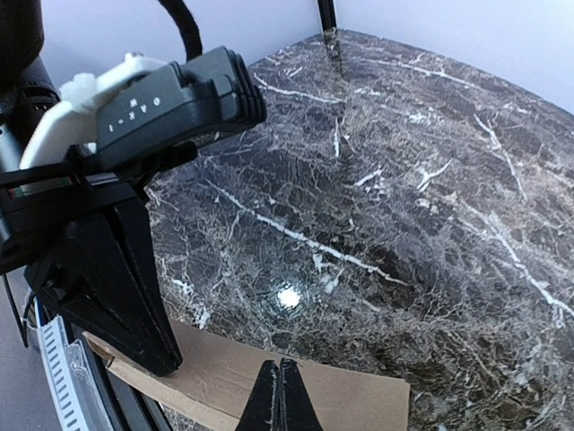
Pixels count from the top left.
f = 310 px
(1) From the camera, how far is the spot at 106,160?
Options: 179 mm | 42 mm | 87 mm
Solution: 87 mm
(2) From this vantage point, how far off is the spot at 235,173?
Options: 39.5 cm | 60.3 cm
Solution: 39.5 cm
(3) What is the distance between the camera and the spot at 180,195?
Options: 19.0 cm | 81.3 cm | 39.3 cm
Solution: 39.3 cm
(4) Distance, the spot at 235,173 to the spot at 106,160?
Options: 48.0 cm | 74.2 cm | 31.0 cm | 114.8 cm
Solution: 31.0 cm
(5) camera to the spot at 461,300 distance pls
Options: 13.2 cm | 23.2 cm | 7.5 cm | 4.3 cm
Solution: 23.2 cm
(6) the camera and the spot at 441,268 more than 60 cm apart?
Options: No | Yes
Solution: No
